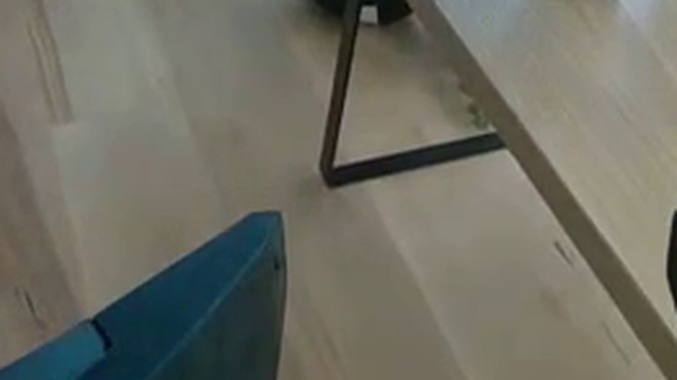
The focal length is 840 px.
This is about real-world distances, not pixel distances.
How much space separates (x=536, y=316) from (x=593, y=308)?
0.03 m

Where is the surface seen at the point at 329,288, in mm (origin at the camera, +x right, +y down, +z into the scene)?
(-3, 41, 366)

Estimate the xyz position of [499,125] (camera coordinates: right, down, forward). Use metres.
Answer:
(0.049, -0.020, 0.249)

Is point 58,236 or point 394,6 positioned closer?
point 58,236

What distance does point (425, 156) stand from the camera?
1.385 feet

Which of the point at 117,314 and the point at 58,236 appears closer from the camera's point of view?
the point at 117,314

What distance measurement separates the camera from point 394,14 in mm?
486

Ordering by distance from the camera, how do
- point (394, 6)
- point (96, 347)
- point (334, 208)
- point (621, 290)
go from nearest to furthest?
point (96, 347), point (621, 290), point (334, 208), point (394, 6)

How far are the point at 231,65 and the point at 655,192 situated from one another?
273 millimetres

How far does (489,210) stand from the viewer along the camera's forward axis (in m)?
0.40

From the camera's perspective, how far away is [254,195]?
1.295 feet

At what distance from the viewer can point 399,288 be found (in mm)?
370

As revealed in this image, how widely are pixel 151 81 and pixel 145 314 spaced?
1.215ft

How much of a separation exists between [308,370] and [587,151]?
156mm

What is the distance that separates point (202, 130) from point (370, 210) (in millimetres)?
92

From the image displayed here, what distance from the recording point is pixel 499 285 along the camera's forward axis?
0.38 m

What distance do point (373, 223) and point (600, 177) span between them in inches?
6.79

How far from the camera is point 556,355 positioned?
35.8 cm

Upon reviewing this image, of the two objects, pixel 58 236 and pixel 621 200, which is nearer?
pixel 621 200

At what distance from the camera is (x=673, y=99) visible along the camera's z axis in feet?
0.84

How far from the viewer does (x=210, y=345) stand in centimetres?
7.8

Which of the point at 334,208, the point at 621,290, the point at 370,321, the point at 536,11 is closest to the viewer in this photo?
the point at 621,290

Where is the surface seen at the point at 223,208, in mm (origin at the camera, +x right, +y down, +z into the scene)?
(-51, 7, 387)
